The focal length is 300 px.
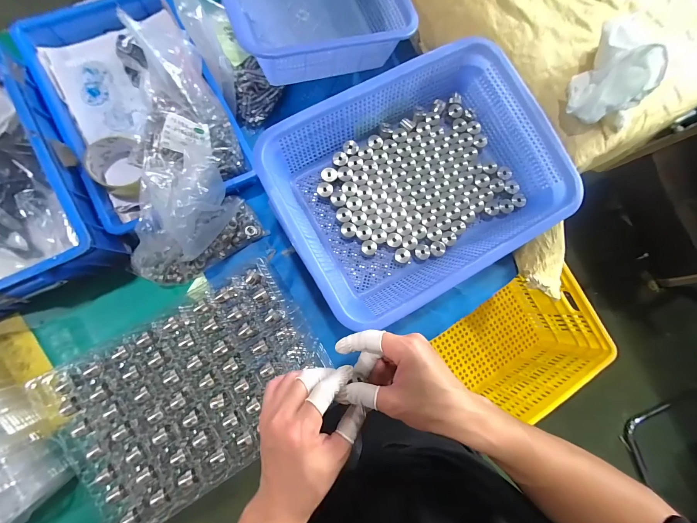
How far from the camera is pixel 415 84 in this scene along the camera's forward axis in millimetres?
406

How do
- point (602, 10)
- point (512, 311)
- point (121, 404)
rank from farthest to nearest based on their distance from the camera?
point (512, 311), point (602, 10), point (121, 404)

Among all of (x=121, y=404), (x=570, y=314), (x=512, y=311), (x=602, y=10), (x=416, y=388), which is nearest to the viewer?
(x=416, y=388)

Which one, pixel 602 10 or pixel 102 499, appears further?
pixel 602 10

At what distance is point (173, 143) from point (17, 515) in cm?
52.1

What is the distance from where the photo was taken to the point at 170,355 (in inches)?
17.28

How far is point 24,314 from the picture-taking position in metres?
0.475

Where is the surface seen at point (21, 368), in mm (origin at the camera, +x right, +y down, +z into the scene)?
(-510, 166, 462)

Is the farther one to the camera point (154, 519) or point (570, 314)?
point (570, 314)

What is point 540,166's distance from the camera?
1.349 ft

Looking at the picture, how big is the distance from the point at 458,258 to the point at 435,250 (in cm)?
3.4

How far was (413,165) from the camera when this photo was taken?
0.436m

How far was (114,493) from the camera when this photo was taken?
408 millimetres

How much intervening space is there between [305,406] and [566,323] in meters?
0.970

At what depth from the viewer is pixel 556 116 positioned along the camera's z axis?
45.2 centimetres

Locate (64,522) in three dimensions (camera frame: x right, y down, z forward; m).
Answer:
(-0.432, 0.396, 0.450)

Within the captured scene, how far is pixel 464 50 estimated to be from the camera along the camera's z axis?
39.6 cm

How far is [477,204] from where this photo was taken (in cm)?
43.4

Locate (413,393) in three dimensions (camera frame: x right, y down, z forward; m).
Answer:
(0.055, 0.112, 0.252)

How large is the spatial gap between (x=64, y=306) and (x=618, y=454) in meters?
2.029

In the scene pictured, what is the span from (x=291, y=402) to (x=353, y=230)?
0.234 m

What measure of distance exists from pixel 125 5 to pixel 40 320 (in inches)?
21.18
